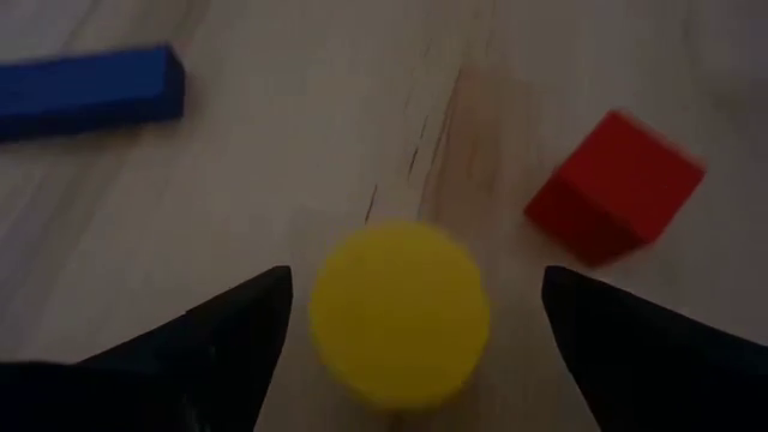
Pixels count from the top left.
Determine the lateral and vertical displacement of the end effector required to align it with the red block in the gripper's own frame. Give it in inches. 2 right, 1 up
